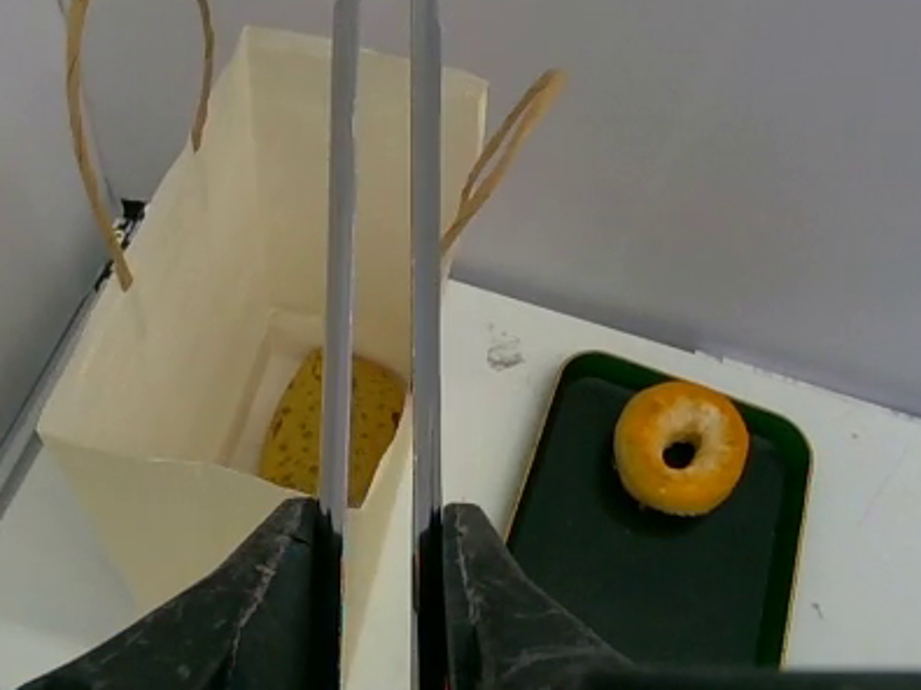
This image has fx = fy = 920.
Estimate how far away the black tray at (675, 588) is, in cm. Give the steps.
Actual size ≈ 18.1 cm
Edge pixels: (528, 476), (796, 566)
Apparent size = √((796 − 528)² + (566 − 476)²) = 283 px
Distance = focal length × actual size ÷ apparent size = 920 × 18.1 ÷ 283 = 58.8 cm
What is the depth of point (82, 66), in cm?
59.0
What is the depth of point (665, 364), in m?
0.67
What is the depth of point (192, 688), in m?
0.07
